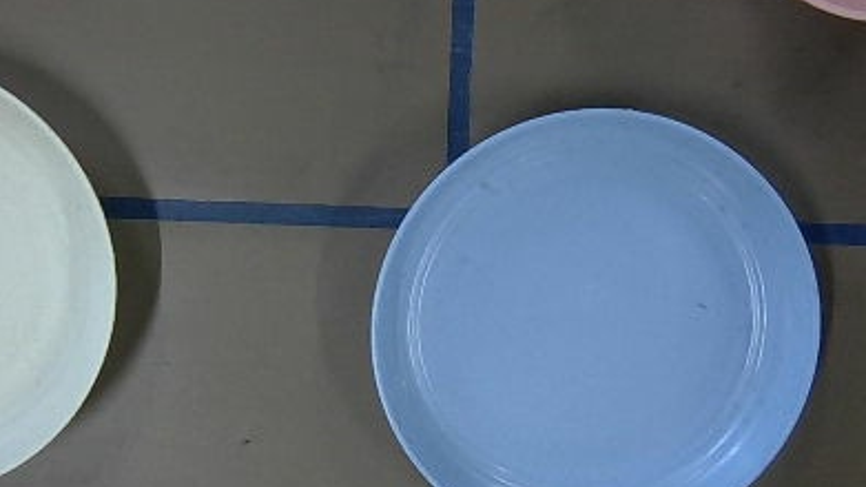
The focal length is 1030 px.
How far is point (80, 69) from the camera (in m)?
0.468
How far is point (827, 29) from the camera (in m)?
0.466
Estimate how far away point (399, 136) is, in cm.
47.3
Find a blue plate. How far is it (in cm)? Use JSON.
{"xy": [596, 306], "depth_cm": 48.0}
